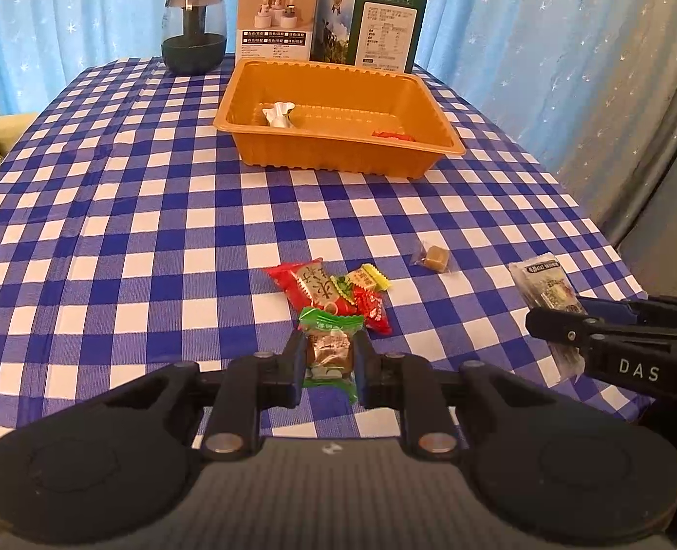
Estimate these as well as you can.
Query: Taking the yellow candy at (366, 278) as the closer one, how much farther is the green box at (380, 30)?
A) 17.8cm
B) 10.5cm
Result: A) 17.8cm
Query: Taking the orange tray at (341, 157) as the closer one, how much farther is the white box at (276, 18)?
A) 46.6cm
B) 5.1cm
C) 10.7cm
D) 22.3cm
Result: C) 10.7cm
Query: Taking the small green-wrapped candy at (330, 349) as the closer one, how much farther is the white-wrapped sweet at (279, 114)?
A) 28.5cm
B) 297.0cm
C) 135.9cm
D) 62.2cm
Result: A) 28.5cm
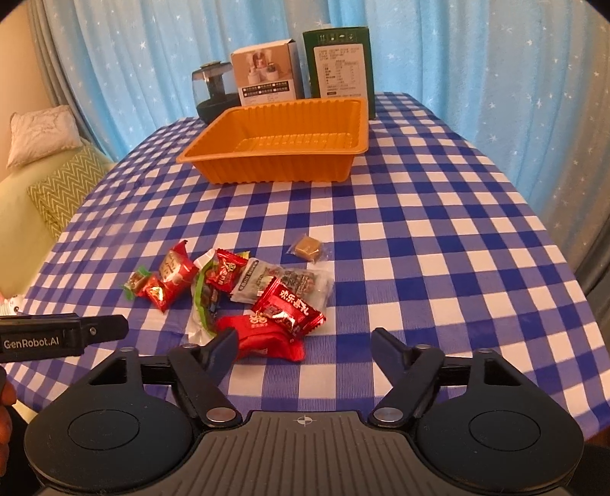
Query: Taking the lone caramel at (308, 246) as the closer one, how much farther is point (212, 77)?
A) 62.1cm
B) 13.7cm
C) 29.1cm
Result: C) 29.1cm
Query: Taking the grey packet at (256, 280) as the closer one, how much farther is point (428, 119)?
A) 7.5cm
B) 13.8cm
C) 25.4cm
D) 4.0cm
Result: C) 25.4cm
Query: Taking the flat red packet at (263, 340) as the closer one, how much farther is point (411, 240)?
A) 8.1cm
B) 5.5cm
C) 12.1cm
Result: A) 8.1cm
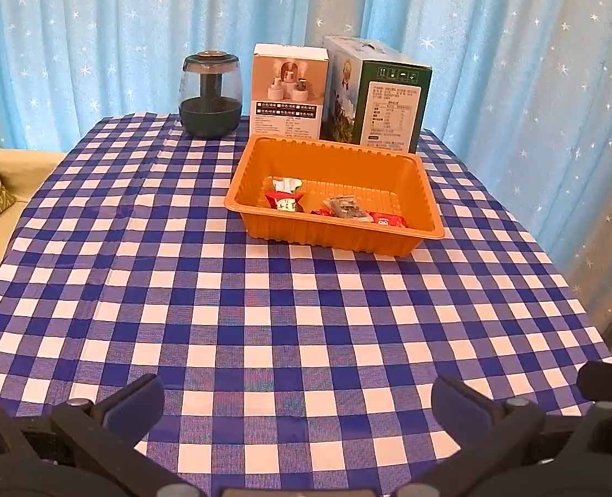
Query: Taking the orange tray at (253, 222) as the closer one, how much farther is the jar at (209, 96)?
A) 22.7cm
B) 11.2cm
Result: A) 22.7cm
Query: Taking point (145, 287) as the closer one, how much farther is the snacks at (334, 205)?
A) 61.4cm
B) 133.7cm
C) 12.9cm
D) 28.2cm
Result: C) 12.9cm
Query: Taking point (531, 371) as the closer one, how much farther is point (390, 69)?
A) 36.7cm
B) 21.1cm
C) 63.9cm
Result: B) 21.1cm
